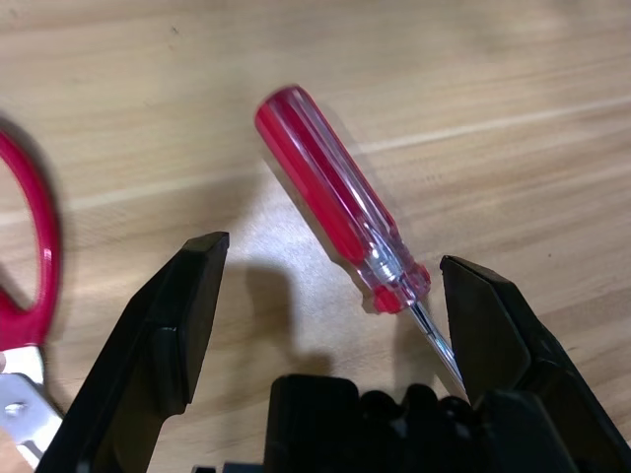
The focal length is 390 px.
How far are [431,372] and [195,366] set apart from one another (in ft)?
0.30

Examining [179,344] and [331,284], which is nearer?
[179,344]

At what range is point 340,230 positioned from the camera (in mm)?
135

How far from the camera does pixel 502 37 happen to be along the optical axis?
6.65 inches

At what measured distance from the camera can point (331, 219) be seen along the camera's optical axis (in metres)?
0.14

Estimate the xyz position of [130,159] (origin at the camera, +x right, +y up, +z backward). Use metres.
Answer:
(-0.070, 0.031, -0.150)

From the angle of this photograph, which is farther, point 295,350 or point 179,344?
point 295,350

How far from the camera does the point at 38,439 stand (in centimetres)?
12.8

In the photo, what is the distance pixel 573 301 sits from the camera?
0.504 feet

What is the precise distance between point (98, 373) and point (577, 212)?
0.18m

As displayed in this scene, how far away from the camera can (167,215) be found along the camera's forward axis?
14.7 cm

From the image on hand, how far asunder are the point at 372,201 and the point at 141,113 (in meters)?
0.10

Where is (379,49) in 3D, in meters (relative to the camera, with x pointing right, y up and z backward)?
(0.028, 0.081, -0.164)

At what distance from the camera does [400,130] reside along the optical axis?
0.523ft

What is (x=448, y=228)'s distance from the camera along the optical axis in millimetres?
154

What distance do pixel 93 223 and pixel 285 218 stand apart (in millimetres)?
71

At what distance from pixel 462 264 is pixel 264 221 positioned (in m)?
0.07

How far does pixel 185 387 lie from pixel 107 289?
0.07 m

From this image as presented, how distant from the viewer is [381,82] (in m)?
0.16

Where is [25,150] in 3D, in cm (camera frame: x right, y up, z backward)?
(-10.9, 3.4, -14.8)
